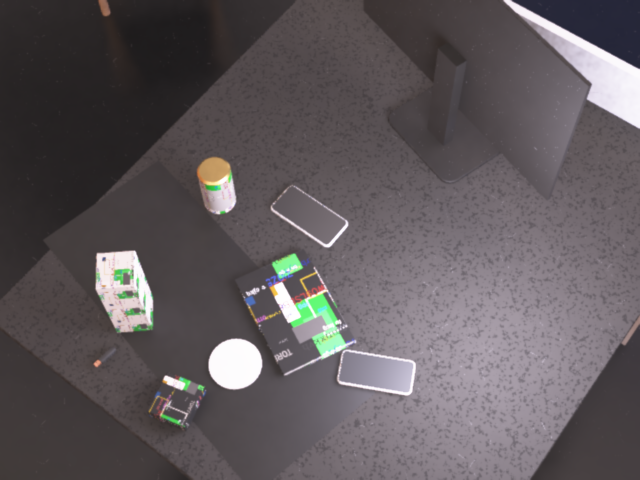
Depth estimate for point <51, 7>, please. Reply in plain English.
351 centimetres from the camera.
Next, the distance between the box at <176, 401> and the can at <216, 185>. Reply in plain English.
43 centimetres
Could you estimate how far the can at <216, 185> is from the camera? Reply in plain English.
Estimated at 197 centimetres.
